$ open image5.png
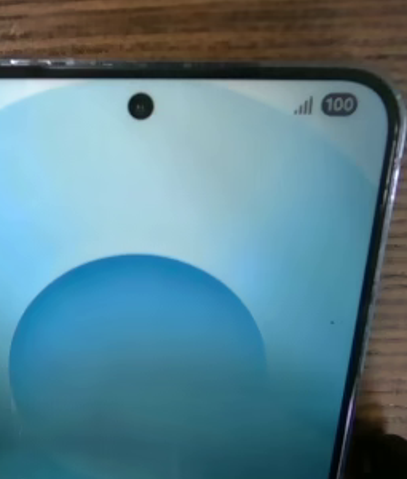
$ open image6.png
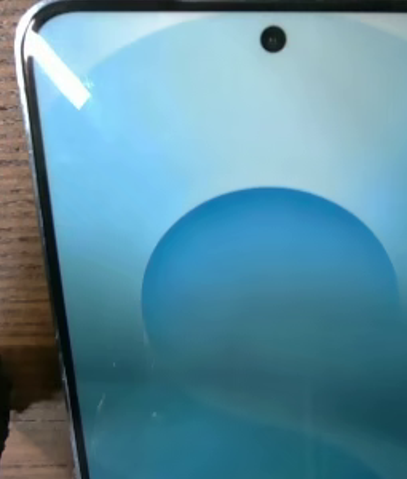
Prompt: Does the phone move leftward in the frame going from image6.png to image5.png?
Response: Yes.

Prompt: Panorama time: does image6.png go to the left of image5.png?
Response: Yes.

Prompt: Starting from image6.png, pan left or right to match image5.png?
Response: Right.

